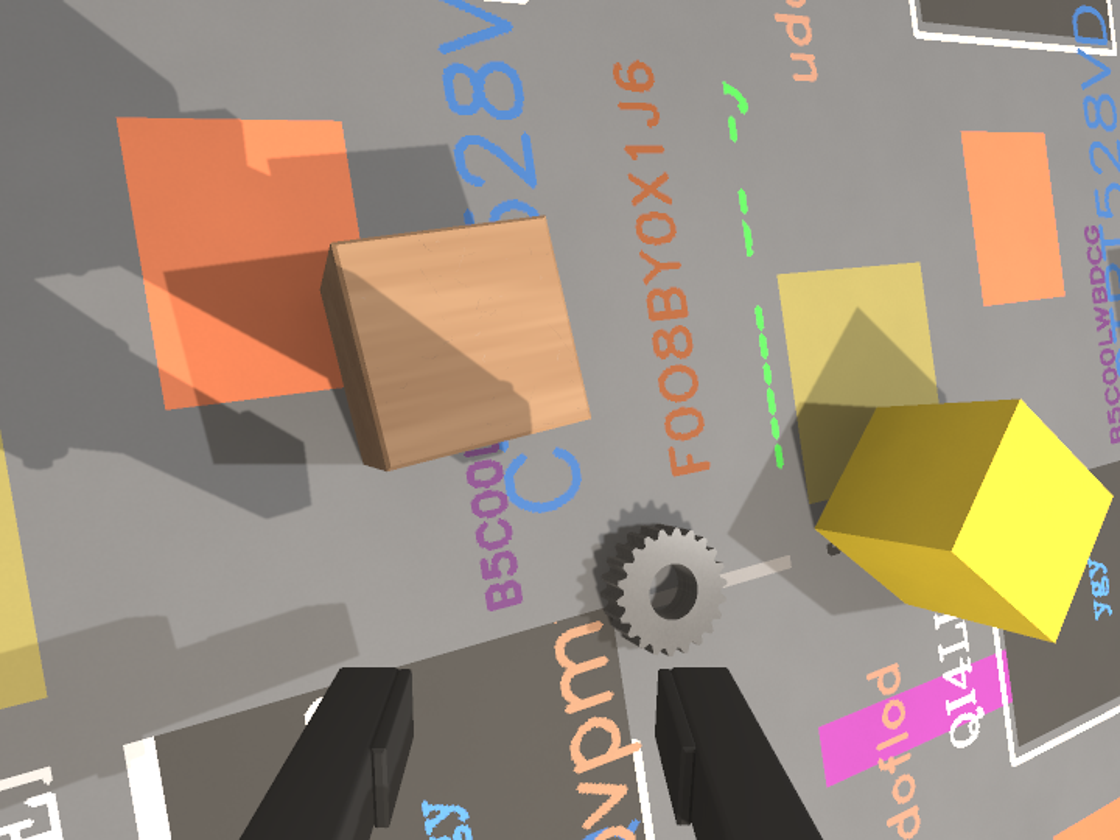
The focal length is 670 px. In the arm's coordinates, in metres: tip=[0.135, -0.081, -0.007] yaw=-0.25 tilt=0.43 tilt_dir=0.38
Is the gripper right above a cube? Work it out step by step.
Cube: pixel (451, 339)
Where the gripper would land: (452, 615)
Offset right in the image ~ -0.010 m
Offset up in the image ~ 0.061 m
Image right, in the arm's axes = (cos(yaw), sin(yaw)) = (cos(-0.25), sin(-0.25)) = (0.969, -0.247)
Image up, in the arm's axes = (-sin(yaw), cos(yaw)) = (0.247, 0.969)
Move = offset right * image right + offset up * image up = -0.010 * (0.969, -0.247) + 0.061 * (0.247, 0.969) = (0.005, 0.062) m
New position = tip + move = (0.135, -0.081) + (0.005, 0.062) = (0.140, -0.019) m
Length of the move = sqrt(0.005**2 + 0.062**2) = 0.062 m
Lined up (within 0.02 m)? 0.062 >= 0.02, so no
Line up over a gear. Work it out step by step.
Gear: pixel (686, 601)
Where the gripper would land: (452, 615)
Offset right in the image ~ 0.063 m
Offset up in the image ~ 0.000 m
Image right, in the arm's axes = (cos(yaw), sin(yaw)) = (cos(-0.25), sin(-0.25)) = (0.969, -0.247)
Image up, in the arm's axes = (-sin(yaw), cos(yaw)) = (0.247, 0.969)
Move = offset right * image right + offset up * image up = 0.063 * (0.969, -0.247) + 0.000 * (0.247, 0.969) = (0.061, -0.016) m
New position = tip + move = (0.135, -0.081) + (0.061, -0.016) = (0.196, -0.097) m
Length of the move = sqrt(0.061**2 + (-0.016)**2) = 0.063 m
Lined up before moving (within 0.02 m)? 0.063 >= 0.02, so no
